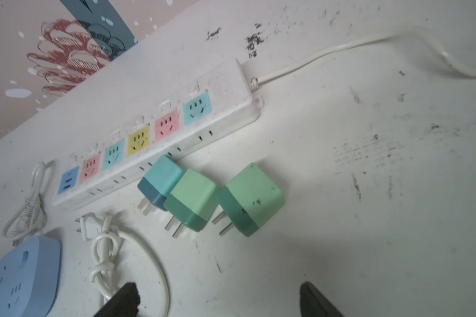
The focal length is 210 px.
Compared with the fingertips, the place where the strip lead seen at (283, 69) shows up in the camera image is higher.
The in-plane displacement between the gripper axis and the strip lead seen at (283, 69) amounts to 0.078 m right and 0.083 m up.
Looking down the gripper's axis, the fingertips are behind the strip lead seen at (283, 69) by 0.198 m.
